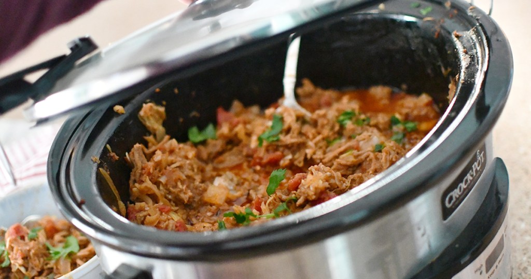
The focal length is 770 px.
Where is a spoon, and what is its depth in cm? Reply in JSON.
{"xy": [291, 75], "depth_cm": 72.8}
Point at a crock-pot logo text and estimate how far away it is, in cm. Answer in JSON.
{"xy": [463, 183], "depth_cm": 50.1}
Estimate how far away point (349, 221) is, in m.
0.450
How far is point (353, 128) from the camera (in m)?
0.663
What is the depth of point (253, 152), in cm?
67.6
